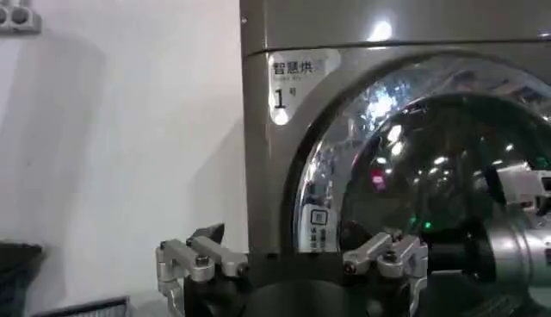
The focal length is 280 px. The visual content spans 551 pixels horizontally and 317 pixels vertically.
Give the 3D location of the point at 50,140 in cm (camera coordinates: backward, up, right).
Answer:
(-118.5, 7.6, -93.9)

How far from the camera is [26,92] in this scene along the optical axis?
120.3 centimetres

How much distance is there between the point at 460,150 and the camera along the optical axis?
50.8 centimetres

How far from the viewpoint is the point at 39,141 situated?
3.885 feet

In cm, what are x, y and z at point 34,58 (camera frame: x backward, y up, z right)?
(-121.6, 43.4, -103.3)

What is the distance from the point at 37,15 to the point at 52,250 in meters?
0.997

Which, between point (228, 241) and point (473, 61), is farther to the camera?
point (228, 241)

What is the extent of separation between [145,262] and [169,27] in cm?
99.6

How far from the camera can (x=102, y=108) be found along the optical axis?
3.928 feet

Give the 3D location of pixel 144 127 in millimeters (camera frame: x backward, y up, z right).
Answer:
(-1191, 133, -544)

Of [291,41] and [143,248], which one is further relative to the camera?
[143,248]

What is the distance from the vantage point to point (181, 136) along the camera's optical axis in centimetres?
118.7

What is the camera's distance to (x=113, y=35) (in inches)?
48.31

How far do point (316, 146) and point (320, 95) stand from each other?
8.8cm

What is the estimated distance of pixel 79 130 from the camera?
1.189 metres

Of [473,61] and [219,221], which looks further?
[219,221]

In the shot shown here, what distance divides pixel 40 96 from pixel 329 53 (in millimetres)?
1315

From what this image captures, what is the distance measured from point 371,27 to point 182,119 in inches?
35.65

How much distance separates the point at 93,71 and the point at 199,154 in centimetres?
59.0

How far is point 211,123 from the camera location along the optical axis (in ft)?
3.910

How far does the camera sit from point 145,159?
1178mm
